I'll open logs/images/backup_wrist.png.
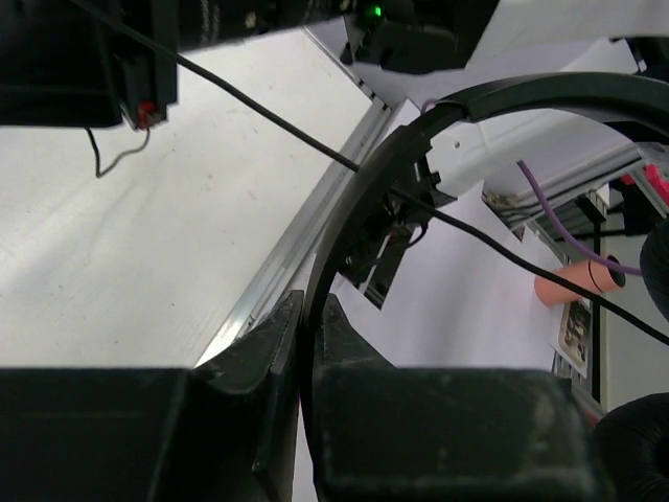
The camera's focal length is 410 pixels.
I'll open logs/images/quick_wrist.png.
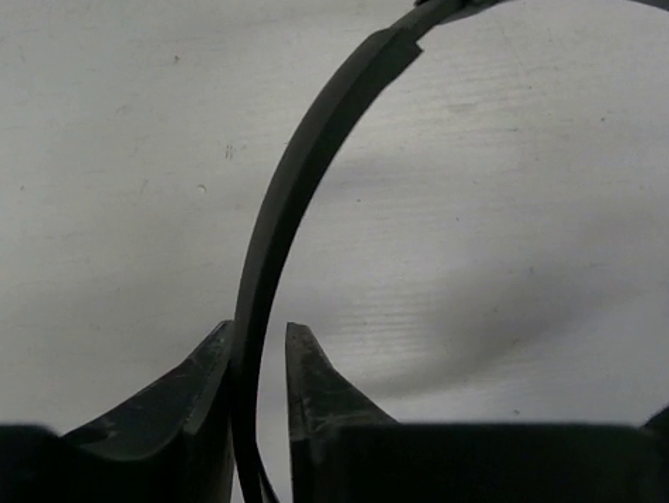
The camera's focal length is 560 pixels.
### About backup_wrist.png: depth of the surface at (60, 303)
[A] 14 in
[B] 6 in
[A] 14 in

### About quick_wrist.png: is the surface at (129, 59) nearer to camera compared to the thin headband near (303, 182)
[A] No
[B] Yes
[A] No

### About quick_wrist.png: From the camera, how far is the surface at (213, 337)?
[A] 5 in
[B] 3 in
[A] 5 in

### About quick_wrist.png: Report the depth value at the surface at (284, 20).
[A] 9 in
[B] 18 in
[A] 9 in

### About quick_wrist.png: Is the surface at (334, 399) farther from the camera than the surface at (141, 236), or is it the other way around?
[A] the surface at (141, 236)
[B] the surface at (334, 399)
[A] the surface at (141, 236)

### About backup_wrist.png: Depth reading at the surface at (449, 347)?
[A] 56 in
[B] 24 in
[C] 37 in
[B] 24 in

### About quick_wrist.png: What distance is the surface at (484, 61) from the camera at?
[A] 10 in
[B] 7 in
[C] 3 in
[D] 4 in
[A] 10 in

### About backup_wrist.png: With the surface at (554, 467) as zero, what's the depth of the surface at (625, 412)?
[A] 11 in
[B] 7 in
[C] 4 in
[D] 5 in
[D] 5 in

